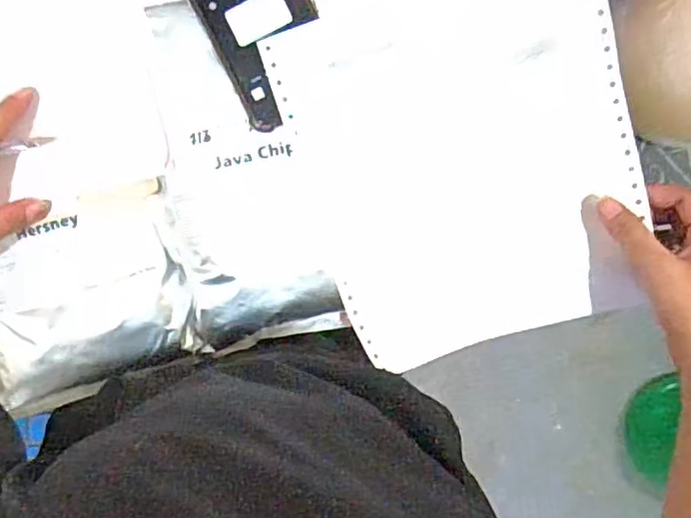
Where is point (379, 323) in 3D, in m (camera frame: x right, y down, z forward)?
(0.027, 0.052, 0.483)

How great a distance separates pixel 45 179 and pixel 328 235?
0.223 metres

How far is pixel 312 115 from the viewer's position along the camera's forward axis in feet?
1.432

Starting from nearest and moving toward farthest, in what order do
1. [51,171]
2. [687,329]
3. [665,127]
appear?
[687,329] → [51,171] → [665,127]

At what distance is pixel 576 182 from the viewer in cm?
46.1

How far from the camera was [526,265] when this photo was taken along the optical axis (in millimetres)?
479

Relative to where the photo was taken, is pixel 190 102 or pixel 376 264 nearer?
pixel 190 102

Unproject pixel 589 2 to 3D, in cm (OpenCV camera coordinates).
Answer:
(16.8, -17.8, 42.3)

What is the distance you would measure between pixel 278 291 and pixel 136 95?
0.605ft

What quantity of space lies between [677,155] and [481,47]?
0.676ft

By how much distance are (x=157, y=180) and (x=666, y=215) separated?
391mm

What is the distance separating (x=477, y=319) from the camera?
0.485 metres

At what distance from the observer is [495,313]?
48.4cm

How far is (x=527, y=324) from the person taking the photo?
1.589 ft

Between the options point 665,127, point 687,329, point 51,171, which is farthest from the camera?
point 665,127

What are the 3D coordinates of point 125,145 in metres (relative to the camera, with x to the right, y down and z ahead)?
(-0.168, -0.087, 0.442)

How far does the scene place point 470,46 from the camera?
0.434 metres

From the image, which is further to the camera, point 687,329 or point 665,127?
point 665,127

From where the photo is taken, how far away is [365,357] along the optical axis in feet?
1.536

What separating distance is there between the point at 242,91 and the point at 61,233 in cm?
18.4

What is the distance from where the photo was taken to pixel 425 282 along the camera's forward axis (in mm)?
483

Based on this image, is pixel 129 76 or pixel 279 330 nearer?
pixel 129 76

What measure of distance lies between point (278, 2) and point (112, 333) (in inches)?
11.41
